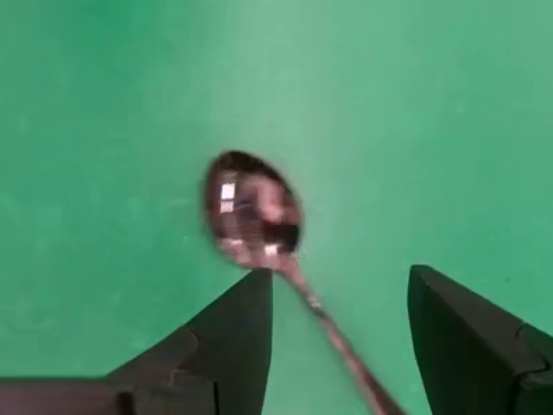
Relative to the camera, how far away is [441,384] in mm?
86

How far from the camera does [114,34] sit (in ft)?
0.684

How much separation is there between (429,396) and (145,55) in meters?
0.184

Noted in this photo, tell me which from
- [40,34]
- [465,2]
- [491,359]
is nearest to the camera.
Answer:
[491,359]

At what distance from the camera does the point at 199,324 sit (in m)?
0.074

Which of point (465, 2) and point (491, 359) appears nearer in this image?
point (491, 359)

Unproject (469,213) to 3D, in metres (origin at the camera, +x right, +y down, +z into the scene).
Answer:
(0.098, 0.003, 0.230)

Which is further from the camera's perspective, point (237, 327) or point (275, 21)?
point (275, 21)

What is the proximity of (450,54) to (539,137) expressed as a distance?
0.216 ft

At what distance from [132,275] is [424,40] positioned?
184 mm

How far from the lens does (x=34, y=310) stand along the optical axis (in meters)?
0.193

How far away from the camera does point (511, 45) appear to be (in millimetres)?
243

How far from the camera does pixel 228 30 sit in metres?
0.218

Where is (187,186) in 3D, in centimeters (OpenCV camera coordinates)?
(-4.0, -0.9, 20.8)

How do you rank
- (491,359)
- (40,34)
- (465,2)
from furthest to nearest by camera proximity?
(465,2)
(40,34)
(491,359)

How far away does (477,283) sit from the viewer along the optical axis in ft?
0.745

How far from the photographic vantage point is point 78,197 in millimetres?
200

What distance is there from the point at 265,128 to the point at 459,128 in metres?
0.101

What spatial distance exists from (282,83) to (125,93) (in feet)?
0.236

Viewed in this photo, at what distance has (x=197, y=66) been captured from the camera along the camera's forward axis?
214mm

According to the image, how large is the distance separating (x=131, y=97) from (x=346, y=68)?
0.339 ft

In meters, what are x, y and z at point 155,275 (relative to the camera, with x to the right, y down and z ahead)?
(-0.053, 0.030, 0.202)

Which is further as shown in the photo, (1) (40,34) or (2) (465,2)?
(2) (465,2)
